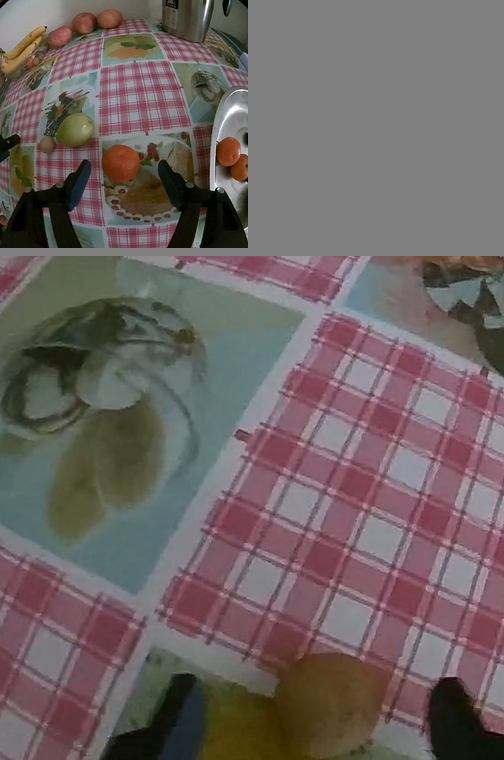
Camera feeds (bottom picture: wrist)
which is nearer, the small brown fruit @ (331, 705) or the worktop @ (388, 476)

Comparing how far the small brown fruit @ (331, 705) and the worktop @ (388, 476) are from the camera, the nearer is the small brown fruit.

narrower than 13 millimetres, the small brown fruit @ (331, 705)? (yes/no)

No

